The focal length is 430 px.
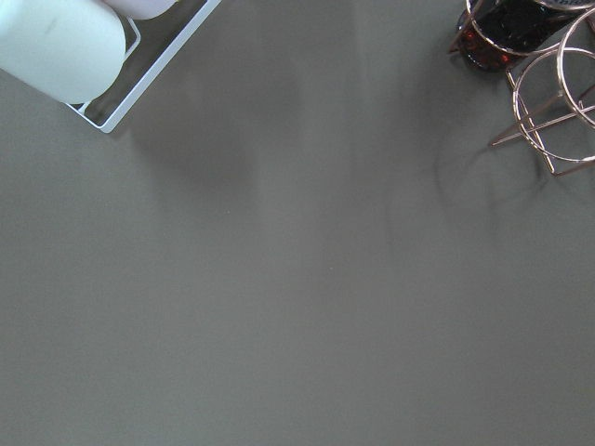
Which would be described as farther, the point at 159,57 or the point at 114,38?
the point at 159,57

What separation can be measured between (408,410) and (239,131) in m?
0.274

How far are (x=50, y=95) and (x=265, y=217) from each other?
7.10 inches

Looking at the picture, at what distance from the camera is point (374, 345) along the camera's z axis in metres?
0.358

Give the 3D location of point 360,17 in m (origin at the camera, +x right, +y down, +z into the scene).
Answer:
(0.056, -0.187, 0.388)

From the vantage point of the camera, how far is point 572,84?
37.9cm

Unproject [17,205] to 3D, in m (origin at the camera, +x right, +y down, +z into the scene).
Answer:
(-0.244, -0.017, 0.376)

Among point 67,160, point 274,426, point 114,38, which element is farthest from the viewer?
point 67,160

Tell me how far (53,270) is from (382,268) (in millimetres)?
280

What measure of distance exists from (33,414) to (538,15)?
49.0cm

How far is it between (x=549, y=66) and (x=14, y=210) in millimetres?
487

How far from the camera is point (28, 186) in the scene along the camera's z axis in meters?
0.377

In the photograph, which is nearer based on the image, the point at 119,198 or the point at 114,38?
the point at 114,38

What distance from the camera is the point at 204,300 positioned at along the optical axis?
0.364 m

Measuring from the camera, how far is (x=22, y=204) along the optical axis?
1.232 feet

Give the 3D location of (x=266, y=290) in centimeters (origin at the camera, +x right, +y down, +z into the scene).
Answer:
(-2.7, 5.5, 36.4)

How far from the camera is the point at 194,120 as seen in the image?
381 mm

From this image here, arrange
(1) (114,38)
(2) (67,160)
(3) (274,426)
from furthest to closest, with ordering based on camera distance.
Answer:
(2) (67,160) → (3) (274,426) → (1) (114,38)

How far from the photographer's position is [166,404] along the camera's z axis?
35.6cm

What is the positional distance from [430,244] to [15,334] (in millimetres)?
359

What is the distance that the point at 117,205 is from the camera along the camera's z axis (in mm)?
374

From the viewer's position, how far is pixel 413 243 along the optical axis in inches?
14.41

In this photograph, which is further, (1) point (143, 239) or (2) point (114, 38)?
(1) point (143, 239)
